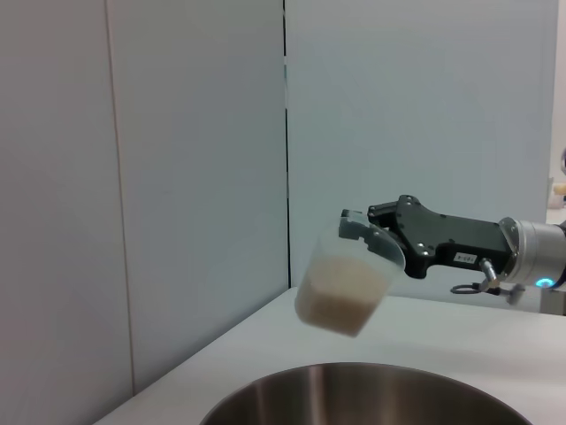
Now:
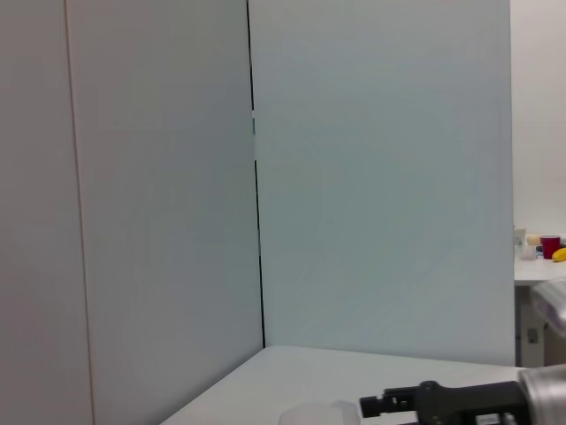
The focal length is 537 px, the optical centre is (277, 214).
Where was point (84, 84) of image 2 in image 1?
[119, 19]
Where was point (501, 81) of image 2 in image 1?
[546, 21]
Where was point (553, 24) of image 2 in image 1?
out of view
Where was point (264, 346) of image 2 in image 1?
[290, 286]
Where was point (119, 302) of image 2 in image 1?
[154, 240]
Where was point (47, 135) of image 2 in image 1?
[84, 72]
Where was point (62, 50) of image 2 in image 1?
out of view
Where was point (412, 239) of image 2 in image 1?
[443, 185]
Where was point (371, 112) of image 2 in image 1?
[407, 52]
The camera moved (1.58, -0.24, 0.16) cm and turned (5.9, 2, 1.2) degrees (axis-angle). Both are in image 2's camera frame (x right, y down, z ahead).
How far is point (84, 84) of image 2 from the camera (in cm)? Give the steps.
In image 1: (119, 19)
Lens distortion: small
With the camera's turn undone = (119, 19) rotated by (-5.9, -2, -1.2) degrees = (100, 81)
Parallax in x = 100 − 84 = 16 px
Pixels from centre = 100 − 277 = -177 px
Depth = (focal length × move right − pixels from centre × move ahead) ÷ parallax = (537 × 1.58 − (-177) × 0.16) ÷ 16 = (848.46 − (-28.32)) ÷ 16 = 876.78 ÷ 16 = 54.8 cm
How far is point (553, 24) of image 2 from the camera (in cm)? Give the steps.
In image 1: out of view, so can't triangulate
Estimated depth ≈ 207.8 cm
